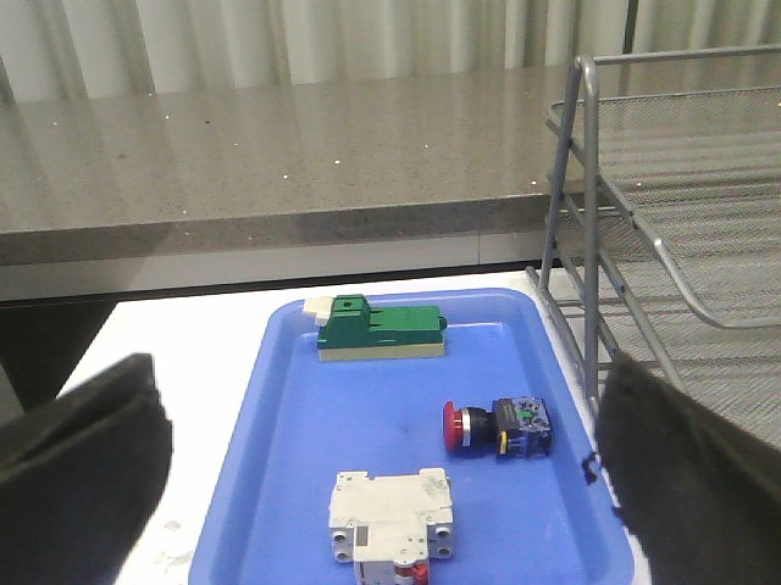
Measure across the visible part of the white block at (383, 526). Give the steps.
Actual size: about 7.4 cm
Edges: (330, 526), (453, 526)
Size in the image = 453 - 330 = 123 px
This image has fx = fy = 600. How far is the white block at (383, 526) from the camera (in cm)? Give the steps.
Distance from the camera = focal length * actual size / size in the image = 600 * 7.4 / 123 = 36.1 cm
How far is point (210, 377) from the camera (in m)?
0.556
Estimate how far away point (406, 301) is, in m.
0.589
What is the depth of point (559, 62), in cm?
120.0
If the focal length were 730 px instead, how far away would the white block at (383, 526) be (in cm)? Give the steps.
Distance from the camera = focal length * actual size / size in the image = 730 * 7.4 / 123 = 43.9 cm
